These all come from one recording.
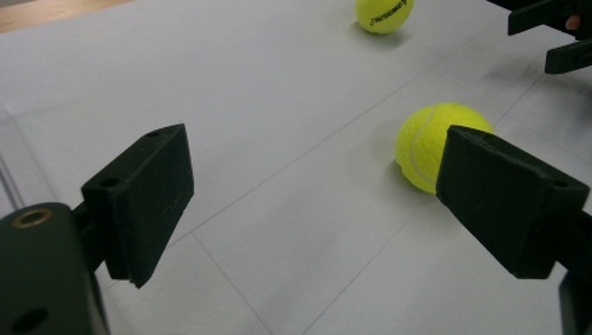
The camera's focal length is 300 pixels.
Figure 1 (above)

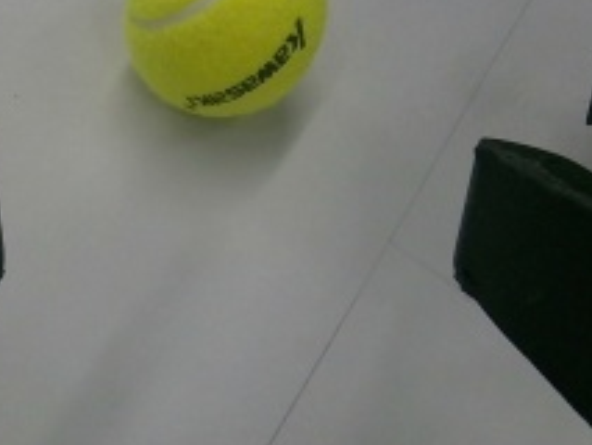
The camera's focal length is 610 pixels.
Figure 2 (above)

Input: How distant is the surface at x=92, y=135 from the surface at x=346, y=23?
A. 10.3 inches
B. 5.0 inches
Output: B. 5.0 inches
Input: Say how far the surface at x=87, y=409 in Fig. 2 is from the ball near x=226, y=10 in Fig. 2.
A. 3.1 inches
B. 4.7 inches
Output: B. 4.7 inches
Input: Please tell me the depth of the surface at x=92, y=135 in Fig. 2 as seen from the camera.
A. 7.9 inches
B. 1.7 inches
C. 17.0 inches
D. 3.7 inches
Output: A. 7.9 inches
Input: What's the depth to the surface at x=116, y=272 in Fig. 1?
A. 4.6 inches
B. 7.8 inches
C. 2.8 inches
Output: C. 2.8 inches
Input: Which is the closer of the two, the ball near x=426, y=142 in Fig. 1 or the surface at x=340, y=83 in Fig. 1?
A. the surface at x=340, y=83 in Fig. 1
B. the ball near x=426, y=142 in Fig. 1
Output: B. the ball near x=426, y=142 in Fig. 1
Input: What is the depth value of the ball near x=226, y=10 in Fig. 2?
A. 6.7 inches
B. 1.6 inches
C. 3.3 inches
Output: A. 6.7 inches
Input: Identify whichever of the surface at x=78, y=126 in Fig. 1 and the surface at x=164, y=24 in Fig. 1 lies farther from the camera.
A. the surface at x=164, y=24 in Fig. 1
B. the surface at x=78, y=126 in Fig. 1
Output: A. the surface at x=164, y=24 in Fig. 1
